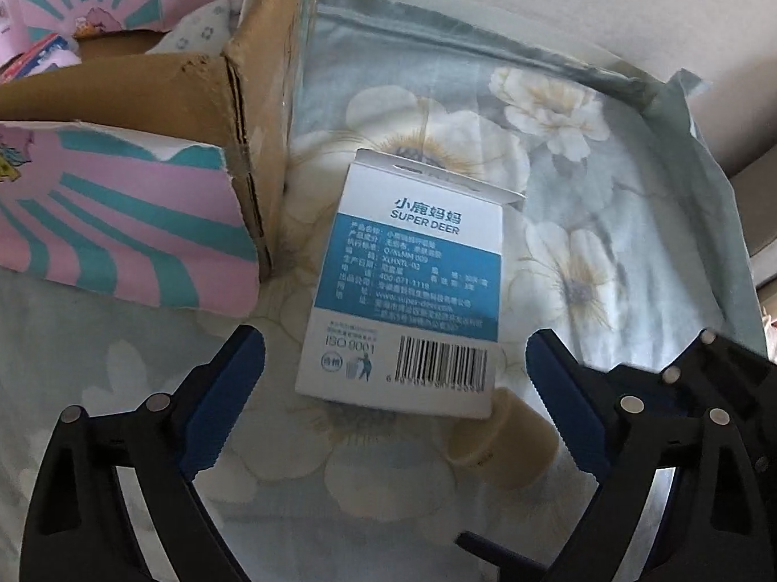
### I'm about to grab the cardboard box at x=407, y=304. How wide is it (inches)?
2.8 in.

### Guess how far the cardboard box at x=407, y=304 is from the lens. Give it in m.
0.131 m.

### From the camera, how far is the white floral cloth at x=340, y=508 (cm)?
10.9 cm.

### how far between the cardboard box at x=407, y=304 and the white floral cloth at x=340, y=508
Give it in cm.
8.5 cm.

